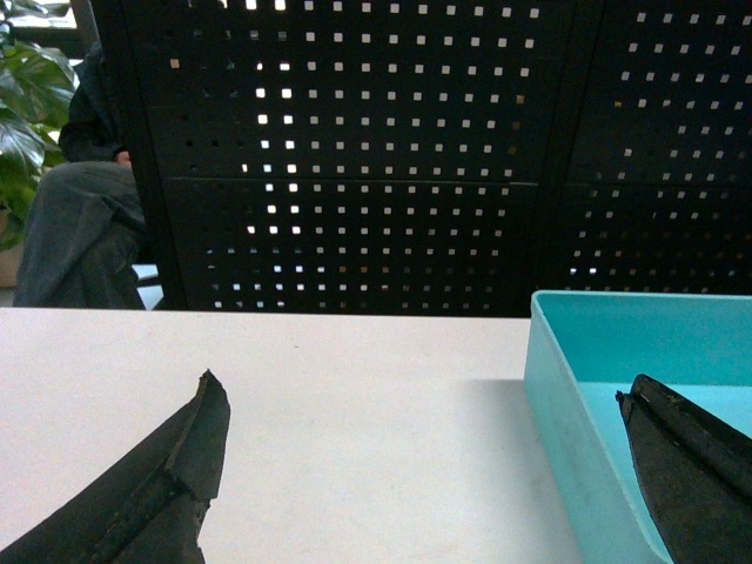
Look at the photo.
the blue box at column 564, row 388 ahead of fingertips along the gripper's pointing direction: 18.5 cm
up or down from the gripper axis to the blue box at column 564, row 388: down
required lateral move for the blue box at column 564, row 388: right
